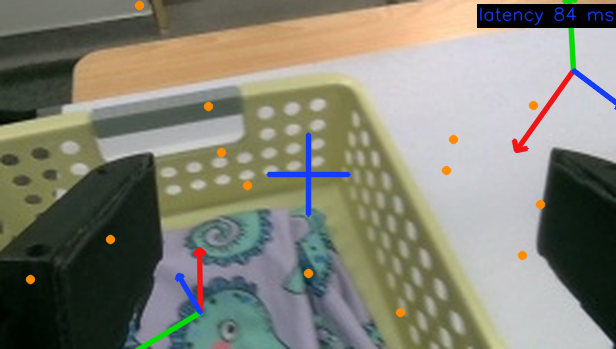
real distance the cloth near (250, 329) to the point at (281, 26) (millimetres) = 330
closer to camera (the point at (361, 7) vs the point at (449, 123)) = point at (449, 123)
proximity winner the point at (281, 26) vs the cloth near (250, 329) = cloth near (250, 329)
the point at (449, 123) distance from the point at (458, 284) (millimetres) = 197
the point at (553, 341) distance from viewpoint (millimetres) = 266
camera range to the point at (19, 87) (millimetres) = 1264
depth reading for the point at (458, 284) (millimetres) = 195
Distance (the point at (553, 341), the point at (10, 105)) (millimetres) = 1328
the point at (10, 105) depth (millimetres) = 1220
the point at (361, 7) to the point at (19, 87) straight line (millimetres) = 1008
